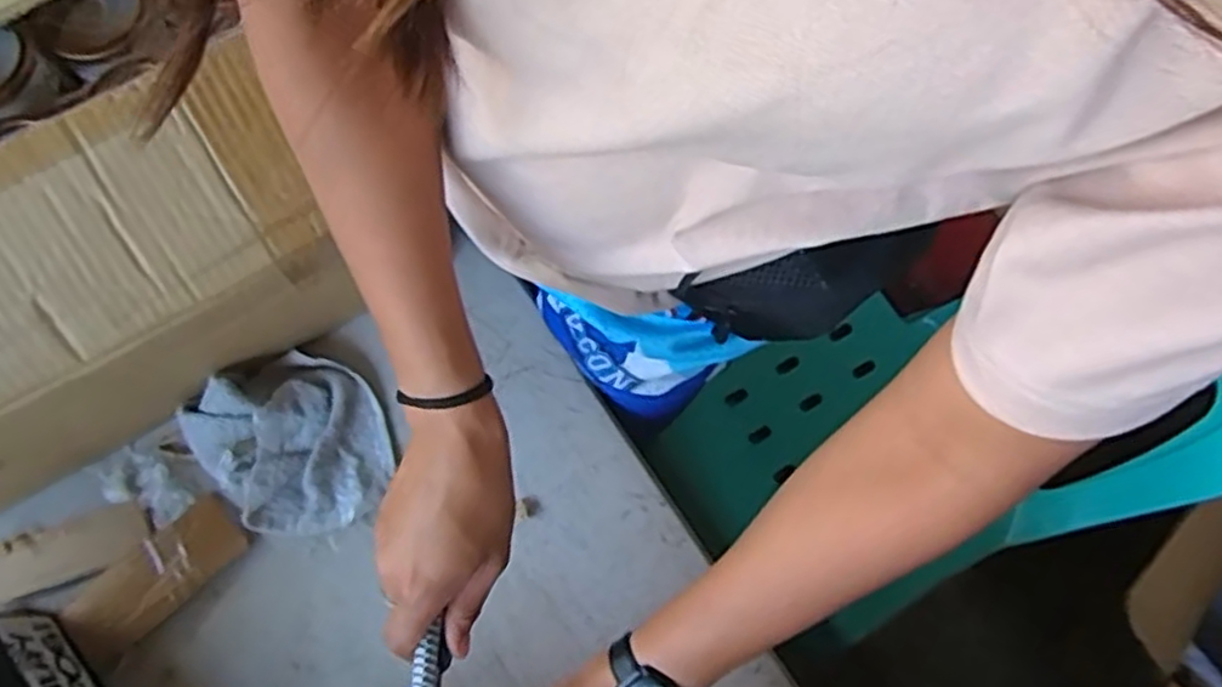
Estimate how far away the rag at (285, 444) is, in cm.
62.8
